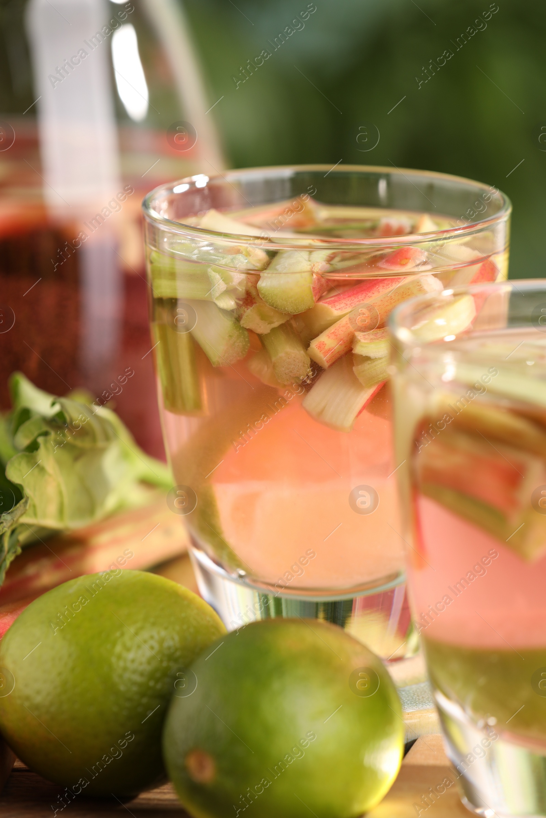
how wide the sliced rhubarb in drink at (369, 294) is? 1 cm
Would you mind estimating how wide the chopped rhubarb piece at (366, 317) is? 1 cm
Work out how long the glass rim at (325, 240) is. 8 cm
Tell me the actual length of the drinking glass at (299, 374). 10 cm
